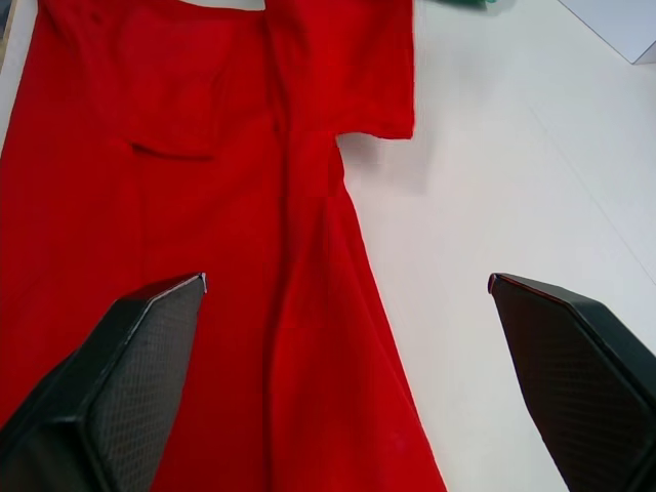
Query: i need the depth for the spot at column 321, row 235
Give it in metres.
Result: 0.203 metres
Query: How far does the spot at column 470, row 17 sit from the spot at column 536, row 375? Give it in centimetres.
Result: 43.9 centimetres
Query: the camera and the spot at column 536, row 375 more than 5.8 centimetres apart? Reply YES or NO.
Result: YES
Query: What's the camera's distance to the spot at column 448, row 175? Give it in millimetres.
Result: 262 millimetres
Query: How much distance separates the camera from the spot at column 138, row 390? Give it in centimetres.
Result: 6.5 centimetres
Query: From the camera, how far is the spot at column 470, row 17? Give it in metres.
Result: 0.416 metres
